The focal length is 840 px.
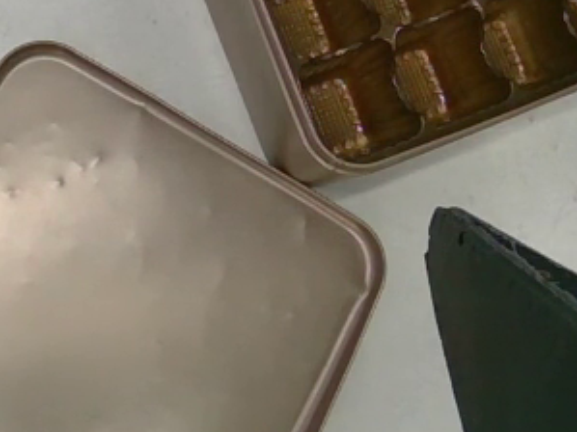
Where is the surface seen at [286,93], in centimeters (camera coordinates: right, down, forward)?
(-0.1, -4.7, 31.8)

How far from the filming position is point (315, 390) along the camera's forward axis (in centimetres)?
36.3

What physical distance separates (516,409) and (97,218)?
25.2cm

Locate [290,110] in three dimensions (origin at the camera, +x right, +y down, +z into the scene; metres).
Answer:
(0.000, -0.041, 0.320)

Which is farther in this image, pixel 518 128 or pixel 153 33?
pixel 518 128

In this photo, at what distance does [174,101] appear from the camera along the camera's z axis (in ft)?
1.160

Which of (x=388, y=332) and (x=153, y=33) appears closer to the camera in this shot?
(x=153, y=33)

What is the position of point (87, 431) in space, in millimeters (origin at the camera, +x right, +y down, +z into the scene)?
(-80, 85, 335)

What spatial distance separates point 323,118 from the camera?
35.9cm

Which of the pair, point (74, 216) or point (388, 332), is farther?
point (388, 332)

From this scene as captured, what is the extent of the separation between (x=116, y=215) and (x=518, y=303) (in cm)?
25.2

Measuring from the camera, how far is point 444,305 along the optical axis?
14.5cm

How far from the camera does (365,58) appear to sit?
1.186 ft

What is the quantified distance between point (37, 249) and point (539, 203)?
22.8 cm

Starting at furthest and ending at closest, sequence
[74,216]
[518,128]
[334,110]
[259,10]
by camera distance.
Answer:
[518,128], [334,110], [74,216], [259,10]

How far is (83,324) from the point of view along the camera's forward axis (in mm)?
336

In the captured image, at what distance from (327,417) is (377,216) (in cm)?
8.8

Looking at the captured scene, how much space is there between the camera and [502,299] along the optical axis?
0.382 feet

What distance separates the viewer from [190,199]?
0.352 meters

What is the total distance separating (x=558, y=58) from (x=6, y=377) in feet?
0.881

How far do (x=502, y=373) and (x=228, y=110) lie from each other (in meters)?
0.258

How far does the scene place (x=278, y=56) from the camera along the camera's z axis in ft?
1.037

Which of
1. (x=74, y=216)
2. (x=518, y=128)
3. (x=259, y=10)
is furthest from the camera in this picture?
(x=518, y=128)
